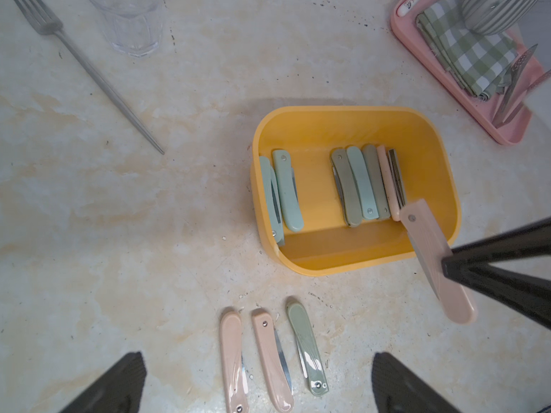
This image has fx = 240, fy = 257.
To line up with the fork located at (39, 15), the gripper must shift left.
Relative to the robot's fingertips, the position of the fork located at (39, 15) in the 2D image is higher.
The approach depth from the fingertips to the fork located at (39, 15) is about 26 cm.
